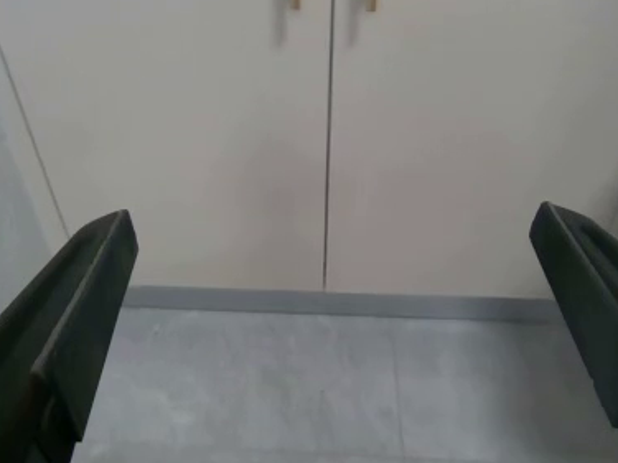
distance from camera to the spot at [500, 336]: 37 in
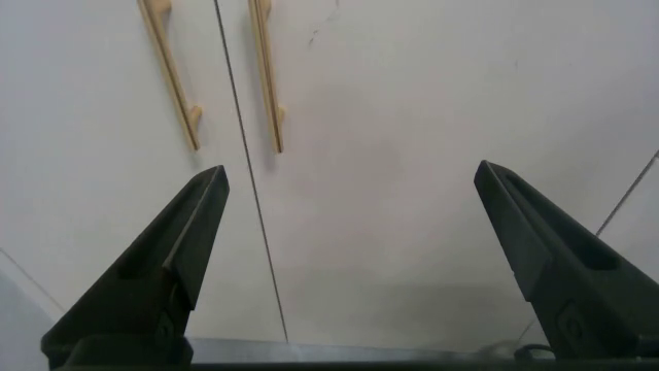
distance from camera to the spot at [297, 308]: 20 in
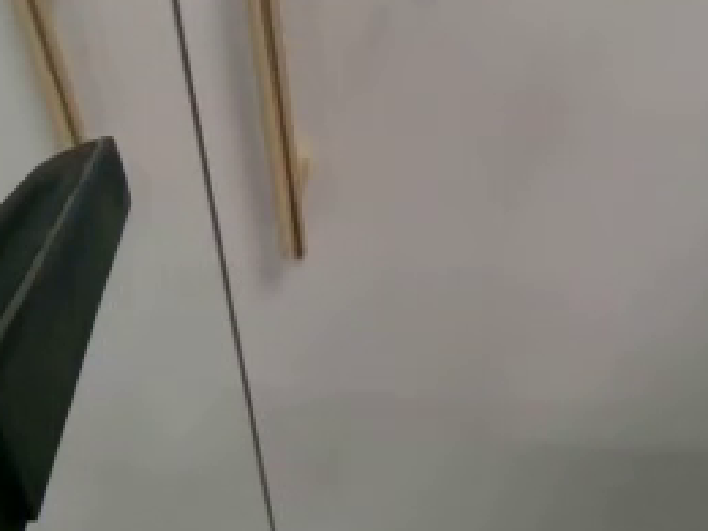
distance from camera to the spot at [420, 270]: 15 in
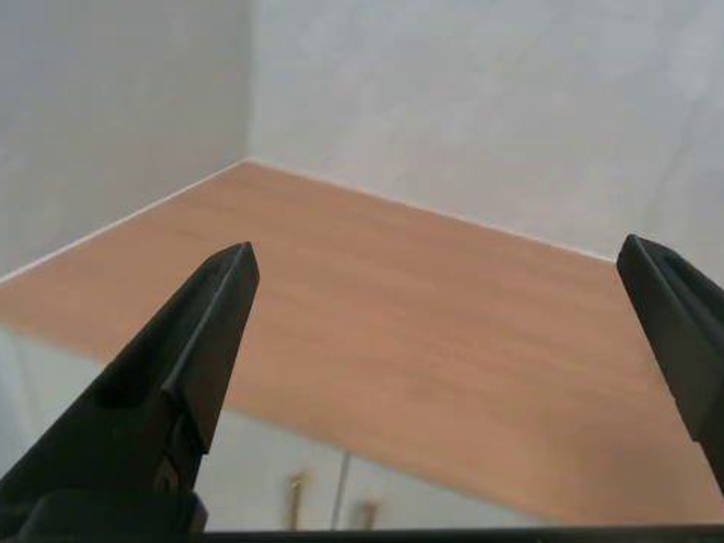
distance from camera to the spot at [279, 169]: 38 in
